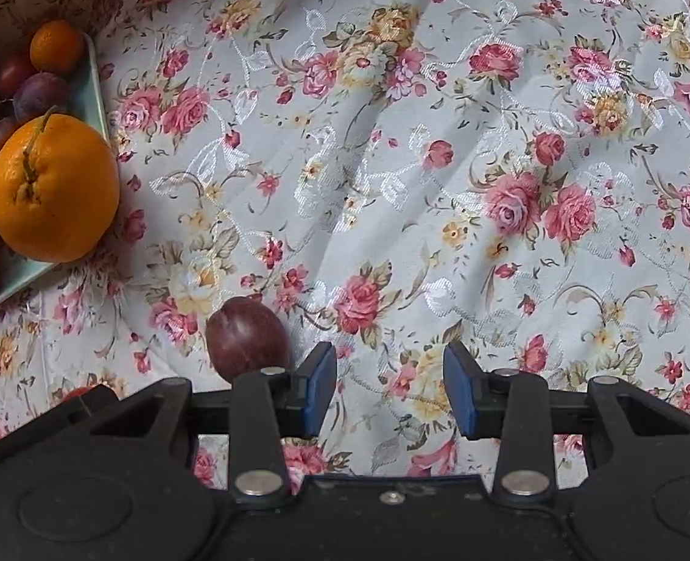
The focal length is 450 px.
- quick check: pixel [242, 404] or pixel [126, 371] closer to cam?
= pixel [242, 404]
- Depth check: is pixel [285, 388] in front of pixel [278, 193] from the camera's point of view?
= Yes.
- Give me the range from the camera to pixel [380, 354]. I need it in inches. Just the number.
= 7.5
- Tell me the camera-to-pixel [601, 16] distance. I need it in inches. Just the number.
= 7.5
